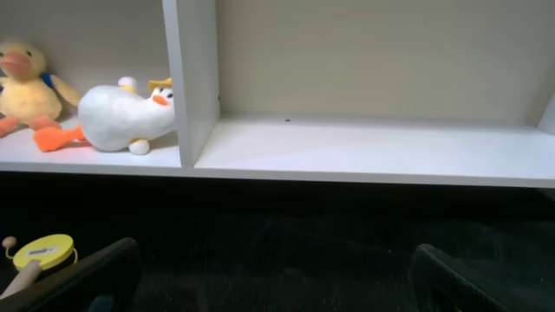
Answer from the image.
My fingers reach the rattle once I move 25.2 cm to the left, 15.6 cm down and 13.6 cm forward.
The straight-line distance between the gripper tips and the white duck is 29.3 cm.
